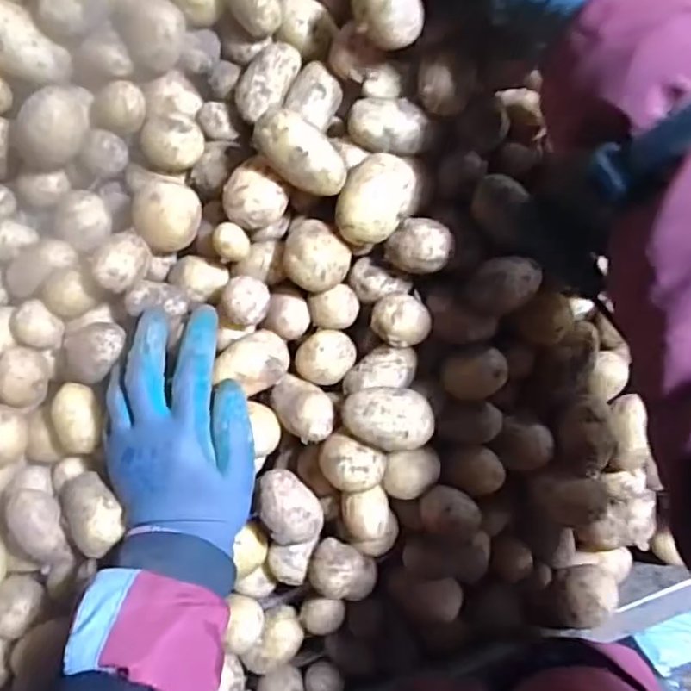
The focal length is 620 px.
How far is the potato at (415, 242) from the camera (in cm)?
43.2
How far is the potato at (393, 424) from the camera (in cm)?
43.1
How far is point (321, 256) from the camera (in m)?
0.417
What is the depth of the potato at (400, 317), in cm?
43.7
